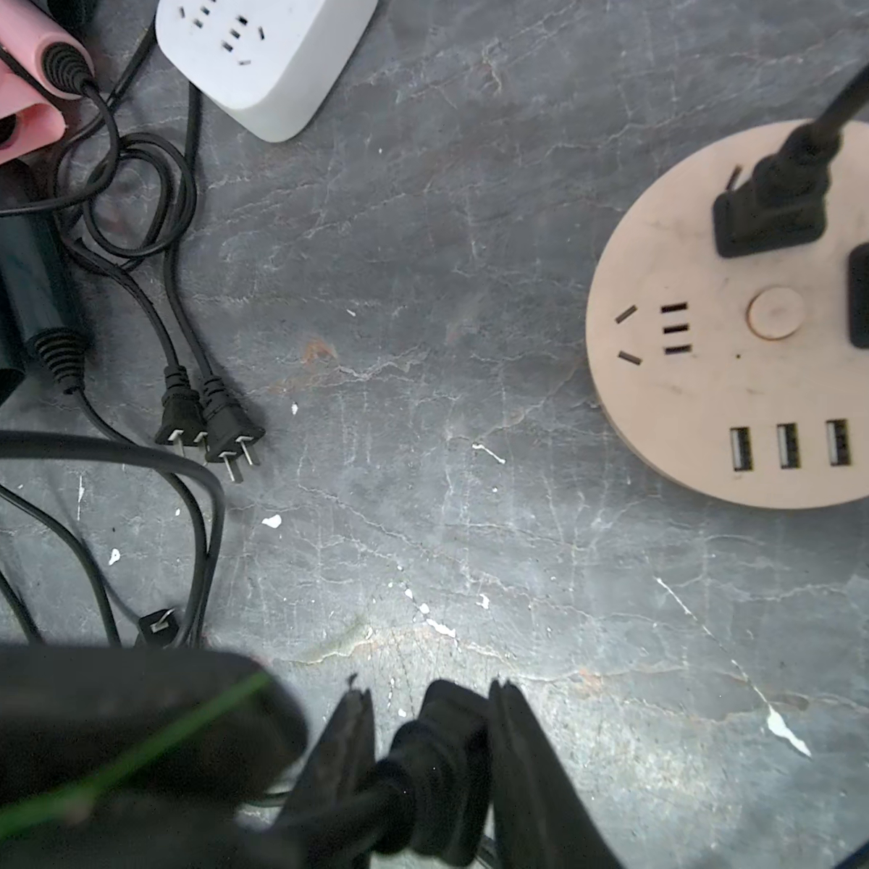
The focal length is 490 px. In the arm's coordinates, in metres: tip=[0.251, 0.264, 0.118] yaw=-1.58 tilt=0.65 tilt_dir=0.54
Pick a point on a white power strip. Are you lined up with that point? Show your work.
White power strip: at (261, 52)
Going straight down, the gripper lands at: (435, 709)
Gap right in the picture ≈ -0.114 m
Gap up in the picture ≈ 0.219 m
Picture right, in the arm's axes = (cos(yaw), sin(yaw)) = (cos(-1.58), sin(-1.58)) = (-0.009, -1.000)
Picture up, in the arm's axes = (-sin(yaw), cos(yaw)) = (1.000, -0.009)
Move = gap right × picture right + gap up × picture up = -0.114 × (-0.009, -1.000) + 0.219 × (1.000, -0.009) = (0.220, 0.112) m
Goal = tip + move = (0.251, 0.264) + (0.220, 0.112) = (0.471, 0.376) m
Length of the move = √(0.220² + 0.112²) = 0.247 m
Lined up (within 0.02 m)? 0.247 ≥ 0.02, so no
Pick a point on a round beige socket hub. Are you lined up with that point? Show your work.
Round beige socket hub: at (767, 414)
Going straight down, the gripper lands at: (435, 709)
Gap right in the picture ≈ 0.075 m
Gap up in the picture ≈ 0.061 m
Picture right, in the arm's axes = (cos(yaw), sin(yaw)) = (cos(-1.58), sin(-1.58)) = (-0.009, -1.000)
Picture up, in the arm's axes = (-sin(yaw), cos(yaw)) = (1.000, -0.009)
Move = gap right × picture right + gap up × picture up = 0.075 × (-0.009, -1.000) + 0.061 × (1.000, -0.009) = (0.060, -0.076) m
Goal = tip + move = (0.251, 0.264) + (0.060, -0.076) = (0.311, 0.188) m
Length of the move = √(0.060² + (-0.076)²) = 0.097 m
Lined up (within 0.02 m)? 0.097 ≥ 0.02, so no
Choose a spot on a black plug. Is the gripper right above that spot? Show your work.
Black plug: at (183, 423)
Going straight down, the gripper lands at: (435, 709)
Gap right in the picture ≈ -0.170 m
Gap up in the picture ≈ 0.065 m
Picture right, in the arm's axes = (cos(yaw), sin(yaw)) = (cos(-1.58), sin(-1.58)) = (-0.009, -1.000)
Picture up, in the arm's axes = (-sin(yaw), cos(yaw)) = (1.000, -0.009)
Move = gap right × picture right + gap up × picture up = -0.170 × (-0.009, -1.000) + 0.065 × (1.000, -0.009) = (0.067, 0.169) m
Goal = tip + move = (0.251, 0.264) + (0.067, 0.169) = (0.318, 0.433) m
Length of the move = √(0.067² + 0.169²) = 0.182 m
Lined up (within 0.02 m)? 0.182 ≥ 0.02, so no
